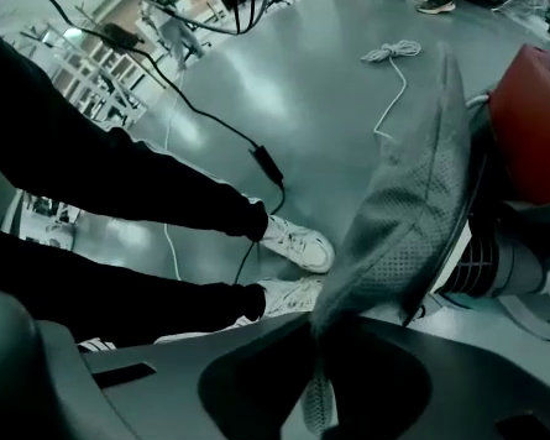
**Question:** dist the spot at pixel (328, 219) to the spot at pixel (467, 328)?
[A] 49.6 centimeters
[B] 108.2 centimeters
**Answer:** A

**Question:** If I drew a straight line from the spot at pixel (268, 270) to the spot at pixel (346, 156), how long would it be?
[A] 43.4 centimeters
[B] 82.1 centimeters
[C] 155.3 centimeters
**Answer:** A

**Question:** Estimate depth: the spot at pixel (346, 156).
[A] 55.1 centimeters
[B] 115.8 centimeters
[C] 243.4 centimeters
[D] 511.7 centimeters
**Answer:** A

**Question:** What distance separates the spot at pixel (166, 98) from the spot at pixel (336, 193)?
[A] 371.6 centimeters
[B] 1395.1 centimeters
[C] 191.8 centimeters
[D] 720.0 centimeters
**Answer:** C

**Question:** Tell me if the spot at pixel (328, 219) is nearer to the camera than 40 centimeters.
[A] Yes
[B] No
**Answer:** B

